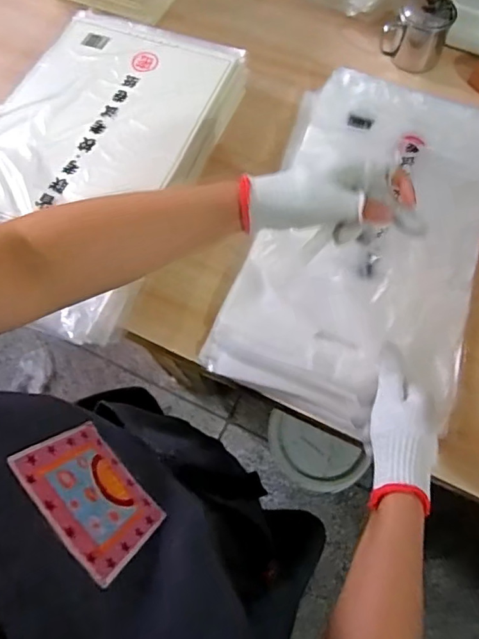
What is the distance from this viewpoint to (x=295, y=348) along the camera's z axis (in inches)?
23.17

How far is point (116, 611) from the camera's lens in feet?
0.823

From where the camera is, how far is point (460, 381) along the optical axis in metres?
0.570

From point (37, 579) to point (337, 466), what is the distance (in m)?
0.952

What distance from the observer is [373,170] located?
0.395 metres

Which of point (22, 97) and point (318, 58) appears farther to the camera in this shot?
point (318, 58)

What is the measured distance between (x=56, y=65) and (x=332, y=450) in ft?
3.040

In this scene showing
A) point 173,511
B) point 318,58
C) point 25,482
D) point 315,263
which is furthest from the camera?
point 318,58

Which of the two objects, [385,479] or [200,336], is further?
[200,336]

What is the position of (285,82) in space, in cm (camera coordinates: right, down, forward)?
(8.0, -40.6, 76.5)

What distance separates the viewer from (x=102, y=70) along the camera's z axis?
67.1 centimetres

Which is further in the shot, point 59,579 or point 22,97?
point 22,97

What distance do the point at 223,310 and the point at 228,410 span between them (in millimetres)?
854

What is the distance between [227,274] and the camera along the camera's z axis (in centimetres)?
64.4

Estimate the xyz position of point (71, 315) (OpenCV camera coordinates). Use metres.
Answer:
(-0.178, -0.009, 0.540)

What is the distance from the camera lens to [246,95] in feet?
2.483

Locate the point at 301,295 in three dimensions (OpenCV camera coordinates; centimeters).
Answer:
(8.3, -3.3, 60.3)

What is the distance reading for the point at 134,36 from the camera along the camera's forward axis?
69.7 cm

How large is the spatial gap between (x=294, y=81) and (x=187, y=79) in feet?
0.711

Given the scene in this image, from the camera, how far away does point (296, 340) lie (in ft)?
1.941

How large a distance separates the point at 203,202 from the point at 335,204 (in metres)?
0.114

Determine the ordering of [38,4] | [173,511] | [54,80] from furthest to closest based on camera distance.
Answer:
[38,4], [54,80], [173,511]

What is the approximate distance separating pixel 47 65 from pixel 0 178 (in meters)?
0.203
